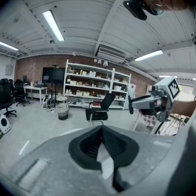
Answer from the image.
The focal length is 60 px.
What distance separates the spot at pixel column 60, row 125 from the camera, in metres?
1.29 metres
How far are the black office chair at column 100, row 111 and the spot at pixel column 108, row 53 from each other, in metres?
2.46 metres
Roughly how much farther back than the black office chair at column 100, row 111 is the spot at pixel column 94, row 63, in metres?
1.56 metres
